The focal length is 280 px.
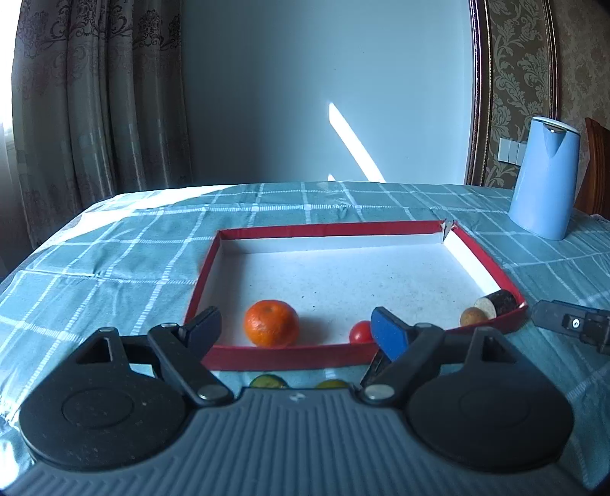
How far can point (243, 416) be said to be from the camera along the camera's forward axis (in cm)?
5.2

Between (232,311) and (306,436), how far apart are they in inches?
9.05

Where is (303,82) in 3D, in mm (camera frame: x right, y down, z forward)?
(25, -636, 1011)

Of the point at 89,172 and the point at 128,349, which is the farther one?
the point at 89,172

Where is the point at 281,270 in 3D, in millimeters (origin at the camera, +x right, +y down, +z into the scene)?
(-18, 33, 326)

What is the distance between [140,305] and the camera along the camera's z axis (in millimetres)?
267

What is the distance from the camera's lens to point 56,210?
2.176 ft

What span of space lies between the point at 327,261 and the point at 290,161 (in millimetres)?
916

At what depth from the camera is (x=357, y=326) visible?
0.719 ft

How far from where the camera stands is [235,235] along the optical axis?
1.150 feet

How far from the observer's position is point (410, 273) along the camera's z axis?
315 mm

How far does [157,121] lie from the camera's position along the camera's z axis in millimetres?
1020

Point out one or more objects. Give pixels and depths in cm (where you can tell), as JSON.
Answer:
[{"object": "brown round fruit", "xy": [473, 316], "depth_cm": 21.6}, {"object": "red-rimmed white tray", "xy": [328, 229], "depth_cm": 35.9}, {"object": "small red tomato", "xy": [360, 332], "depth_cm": 21.3}, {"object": "orange mandarin", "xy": [272, 322], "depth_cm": 21.0}, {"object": "blue kettle", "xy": [545, 179]}]

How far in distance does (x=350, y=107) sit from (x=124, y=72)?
33.88 inches

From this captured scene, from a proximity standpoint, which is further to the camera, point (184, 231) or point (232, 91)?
point (232, 91)

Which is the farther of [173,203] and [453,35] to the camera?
[453,35]

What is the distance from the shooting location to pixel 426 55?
836mm

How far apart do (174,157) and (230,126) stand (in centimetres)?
30.0
